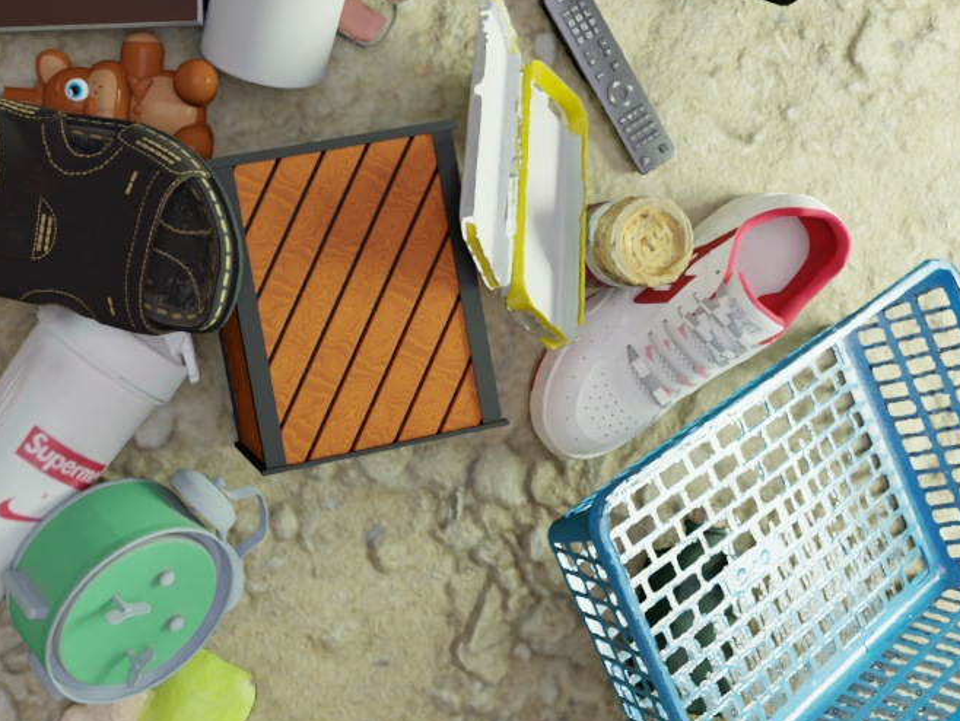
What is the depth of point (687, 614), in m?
0.848
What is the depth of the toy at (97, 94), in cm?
80.8
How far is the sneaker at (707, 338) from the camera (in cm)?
85.5
